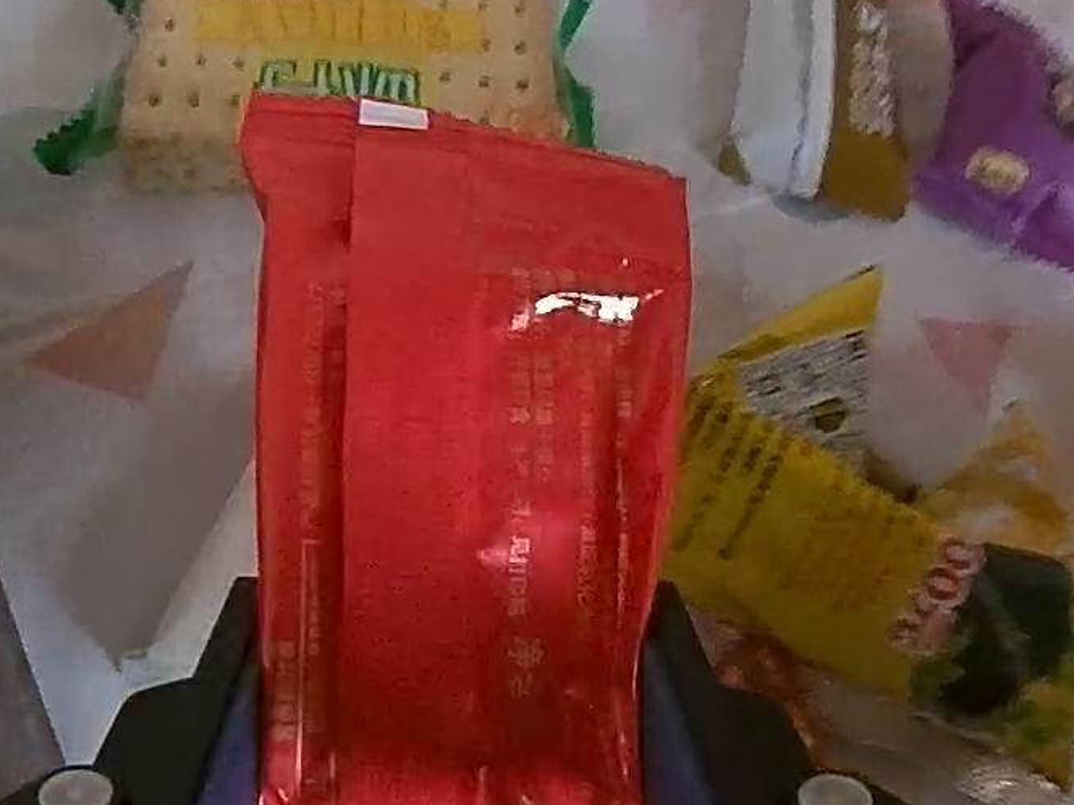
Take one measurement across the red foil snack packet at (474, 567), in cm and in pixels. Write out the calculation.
Physical size ≈ 4.3 cm
Endpoints: (257, 564), (660, 570)
Size in the image = √((660 − 257)² + (570 − 564)²) = 403 px
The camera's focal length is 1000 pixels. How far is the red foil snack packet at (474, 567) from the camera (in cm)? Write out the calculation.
Depth = focal length × physical size / size in the image = 1000 × 4.3 / 403 = 10.7 cm
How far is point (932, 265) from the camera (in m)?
0.206
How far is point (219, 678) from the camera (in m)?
0.092
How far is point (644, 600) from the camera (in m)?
0.103
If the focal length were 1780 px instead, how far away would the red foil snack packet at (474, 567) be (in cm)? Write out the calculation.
Depth = focal length × physical size / size in the image = 1780 × 4.3 / 403 = 19.0 cm
